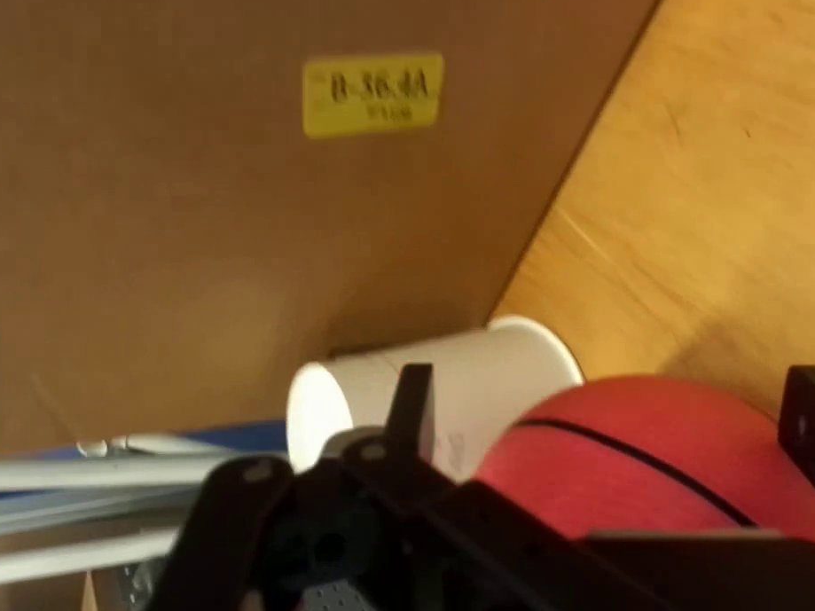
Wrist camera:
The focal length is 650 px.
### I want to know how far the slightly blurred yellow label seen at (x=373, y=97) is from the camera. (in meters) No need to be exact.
approximately 0.21 meters

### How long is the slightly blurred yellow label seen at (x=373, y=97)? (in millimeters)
approximately 48 millimeters

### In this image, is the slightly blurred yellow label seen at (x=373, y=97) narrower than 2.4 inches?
yes

